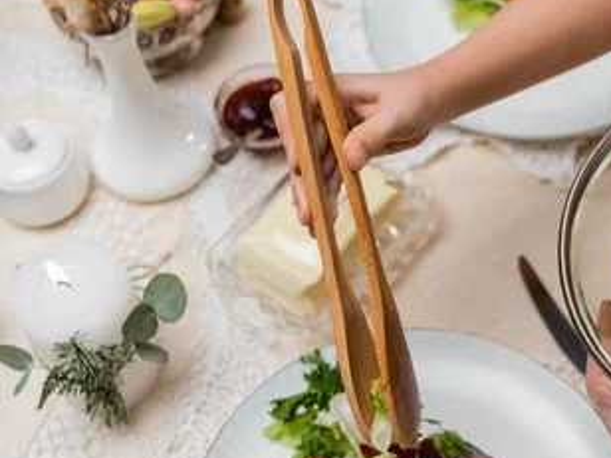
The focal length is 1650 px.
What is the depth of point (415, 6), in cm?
117.6
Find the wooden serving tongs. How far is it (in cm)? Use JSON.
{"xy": [344, 302], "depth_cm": 86.7}
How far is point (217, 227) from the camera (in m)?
1.083
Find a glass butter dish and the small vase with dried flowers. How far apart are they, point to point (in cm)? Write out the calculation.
Glass butter dish: at (292, 256), depth ≈ 101.8 cm
Small vase with dried flowers: at (104, 18), depth ≈ 98.6 cm
Offset across the image ≈ 18.0 cm
Depth offset = 101.8 − 98.6 = 3.2 cm
Straight-line distance = √(offset across the image² + depth offset²) = √(18.0² + 3.2²) = 18.3 cm
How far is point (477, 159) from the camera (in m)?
1.109
